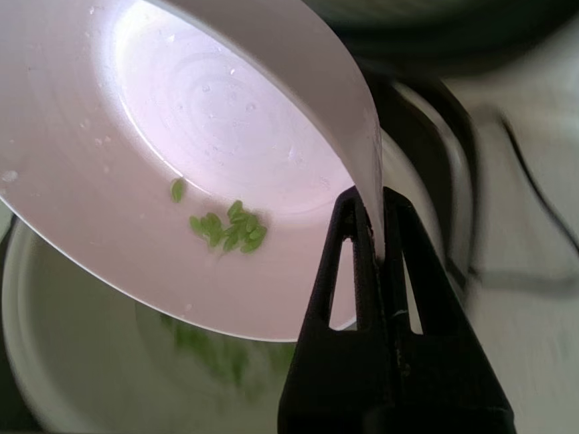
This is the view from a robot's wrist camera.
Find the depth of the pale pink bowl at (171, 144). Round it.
That's 18 centimetres.
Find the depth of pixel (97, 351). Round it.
That's 27 centimetres.
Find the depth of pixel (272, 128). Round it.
That's 16 centimetres.
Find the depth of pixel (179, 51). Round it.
That's 15 centimetres.
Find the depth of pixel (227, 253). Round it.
That's 19 centimetres.
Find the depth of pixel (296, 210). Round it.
That's 18 centimetres.
